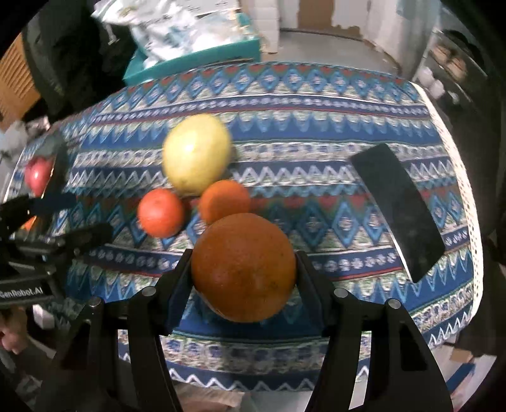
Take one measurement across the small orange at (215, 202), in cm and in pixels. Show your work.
Real size: about 4.5 cm
Edge pixels: (197, 208), (248, 192)
Size in pixels = sqrt((248 - 197)^2 + (208 - 192)^2) = 53 px
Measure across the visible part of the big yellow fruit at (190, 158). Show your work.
Real size: about 7.1 cm
Edge pixels: (166, 177), (228, 130)
Size in pixels = sqrt((228 - 166)^2 + (177 - 130)^2) = 78 px
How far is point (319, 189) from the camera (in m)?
0.193
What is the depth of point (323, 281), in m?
0.082
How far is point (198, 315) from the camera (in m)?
0.148
